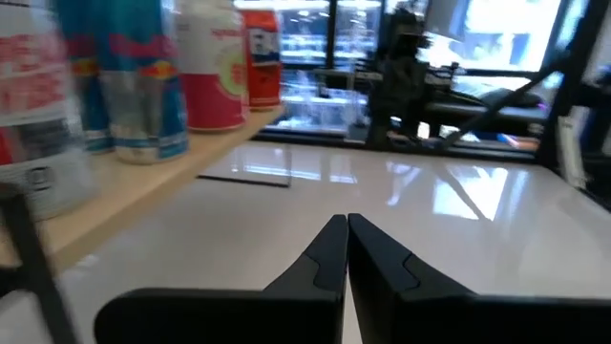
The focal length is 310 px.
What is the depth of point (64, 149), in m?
0.148
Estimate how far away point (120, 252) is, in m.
0.362
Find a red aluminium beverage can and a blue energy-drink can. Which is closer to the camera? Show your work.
Red aluminium beverage can: pixel (262, 44), depth ≈ 37.5 cm
Blue energy-drink can: pixel (135, 23), depth ≈ 19.2 cm
Compare the depths: 19.2 < 37.5
Closer to the camera: blue energy-drink can
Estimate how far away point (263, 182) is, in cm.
55.6
